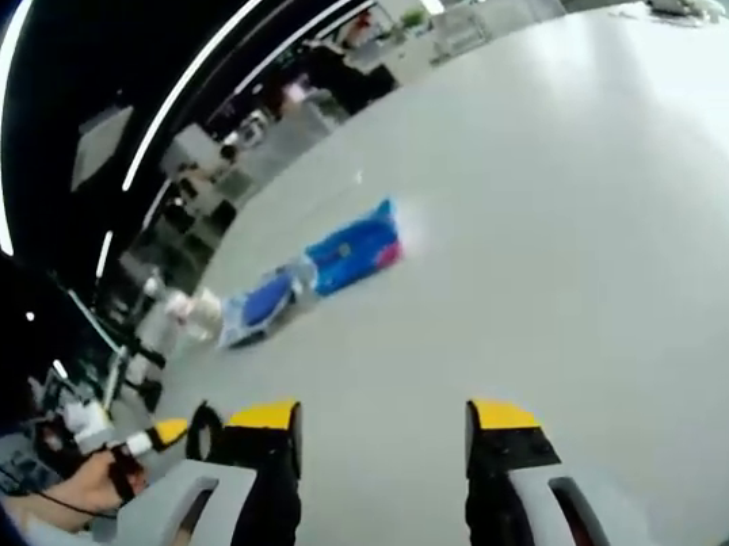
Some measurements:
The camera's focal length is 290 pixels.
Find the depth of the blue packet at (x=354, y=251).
339 mm
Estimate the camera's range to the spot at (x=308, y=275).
356 mm
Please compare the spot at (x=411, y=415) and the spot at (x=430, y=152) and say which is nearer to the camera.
the spot at (x=411, y=415)
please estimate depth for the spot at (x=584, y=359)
130 mm
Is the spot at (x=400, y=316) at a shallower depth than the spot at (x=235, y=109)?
yes
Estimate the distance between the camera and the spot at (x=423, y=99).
595 mm
